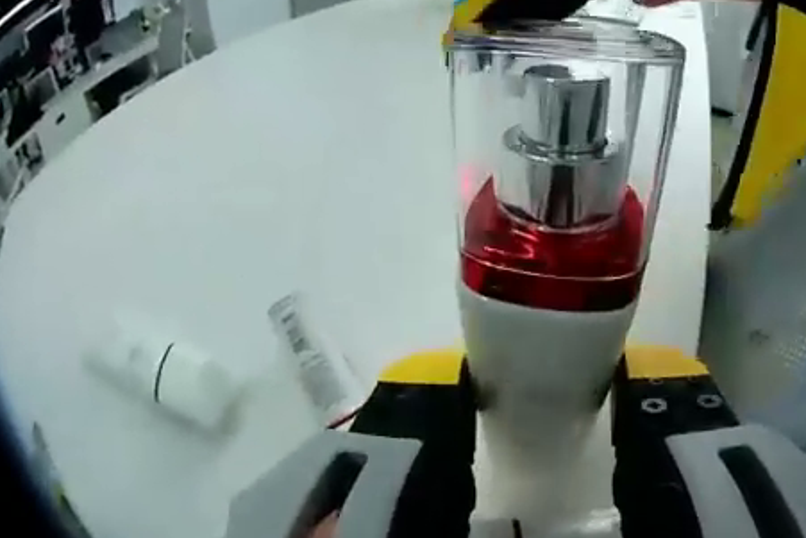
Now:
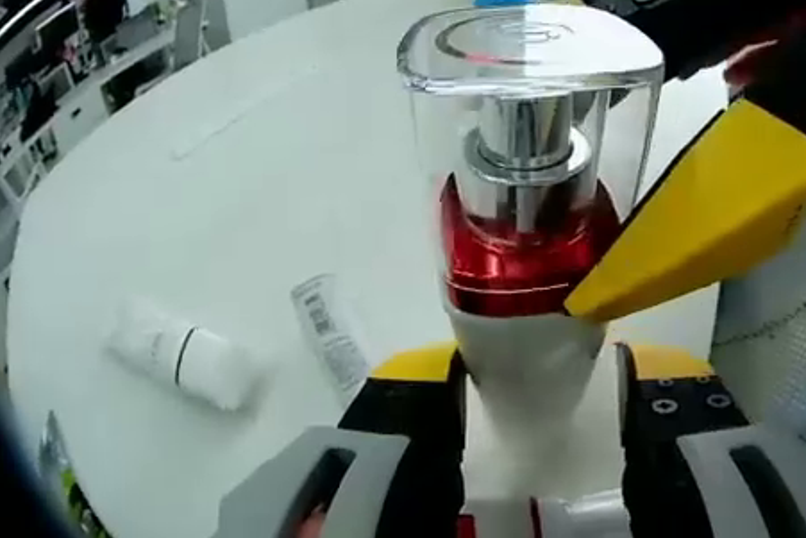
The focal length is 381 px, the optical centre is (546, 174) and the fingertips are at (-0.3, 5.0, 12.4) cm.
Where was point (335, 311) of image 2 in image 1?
[311, 331]
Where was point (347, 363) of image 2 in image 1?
[323, 383]
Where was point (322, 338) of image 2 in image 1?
[299, 357]
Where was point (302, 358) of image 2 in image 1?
[280, 377]
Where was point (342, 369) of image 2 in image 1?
[318, 388]
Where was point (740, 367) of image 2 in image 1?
[726, 376]
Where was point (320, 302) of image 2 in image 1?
[297, 321]
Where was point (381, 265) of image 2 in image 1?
[358, 283]
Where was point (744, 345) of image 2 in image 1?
[728, 357]
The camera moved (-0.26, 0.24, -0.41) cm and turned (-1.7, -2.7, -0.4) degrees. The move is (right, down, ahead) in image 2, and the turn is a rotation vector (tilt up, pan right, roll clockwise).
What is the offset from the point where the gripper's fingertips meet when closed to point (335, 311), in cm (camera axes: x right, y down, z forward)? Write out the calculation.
Same point in image 1: (311, 331)
Lens distortion: too large to triangulate
Estimated depth ≈ 15.6 cm
Right of the camera ≈ -10.3 cm
Down from the camera ≈ 6.7 cm
Offset = (right, down, depth) − fingertips = (-10.3, 6.7, 15.6) − (-0.3, 5.0, 12.4) = (-10.0, 1.7, 3.2) cm
Between the fingers? no
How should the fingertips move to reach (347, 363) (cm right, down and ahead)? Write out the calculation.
Same point in image 1: (323, 383)
Lens distortion: too large to triangulate
Estimated depth ≈ 13.7 cm
Right of the camera ≈ -8.9 cm
Down from the camera ≈ 8.4 cm
Offset = (right, down, depth) − fingertips = (-8.9, 8.4, 13.7) − (-0.3, 5.0, 12.4) = (-8.6, 3.4, 1.3) cm
Between the fingers? no
